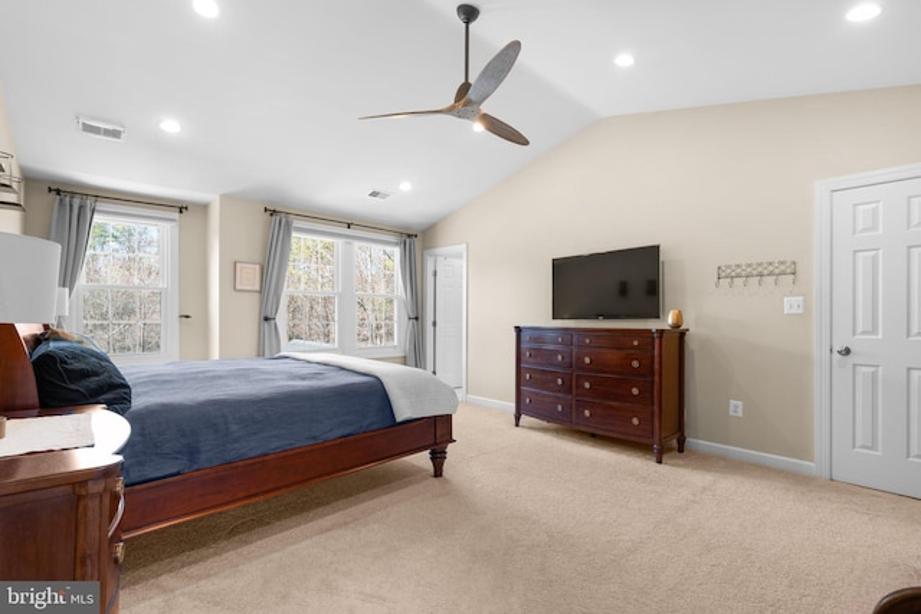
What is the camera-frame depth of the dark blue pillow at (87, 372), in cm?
177.7
